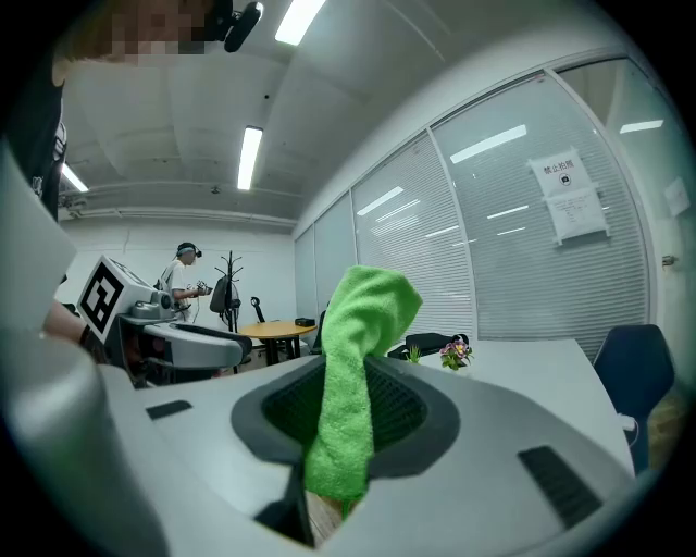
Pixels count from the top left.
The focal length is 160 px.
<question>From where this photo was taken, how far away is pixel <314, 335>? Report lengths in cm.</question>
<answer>264.7 centimeters.</answer>
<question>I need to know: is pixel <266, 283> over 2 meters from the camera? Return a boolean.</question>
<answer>True</answer>
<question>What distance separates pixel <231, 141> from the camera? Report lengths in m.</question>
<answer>1.856 meters.</answer>
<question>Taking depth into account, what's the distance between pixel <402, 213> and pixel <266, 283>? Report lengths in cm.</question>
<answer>300.4 centimeters.</answer>
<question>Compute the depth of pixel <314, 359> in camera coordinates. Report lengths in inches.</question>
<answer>3.7 inches.</answer>
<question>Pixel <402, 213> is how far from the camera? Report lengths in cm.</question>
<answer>129.6 centimeters.</answer>
